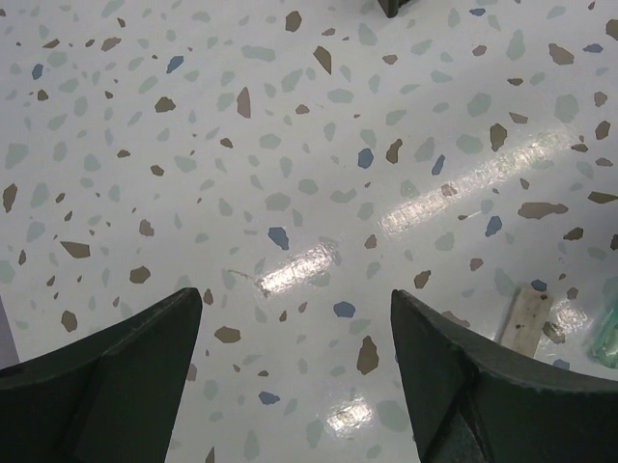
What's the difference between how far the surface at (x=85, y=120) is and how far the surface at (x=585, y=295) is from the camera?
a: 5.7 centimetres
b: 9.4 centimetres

b

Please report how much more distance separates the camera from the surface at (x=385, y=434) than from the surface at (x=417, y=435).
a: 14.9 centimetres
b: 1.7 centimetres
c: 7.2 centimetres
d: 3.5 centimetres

a

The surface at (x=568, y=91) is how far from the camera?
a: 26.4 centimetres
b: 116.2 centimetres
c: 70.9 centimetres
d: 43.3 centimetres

a

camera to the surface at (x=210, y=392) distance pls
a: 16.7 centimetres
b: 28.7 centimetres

b

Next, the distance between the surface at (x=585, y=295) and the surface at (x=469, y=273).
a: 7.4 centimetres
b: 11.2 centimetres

a

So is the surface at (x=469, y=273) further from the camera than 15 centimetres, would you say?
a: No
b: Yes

b

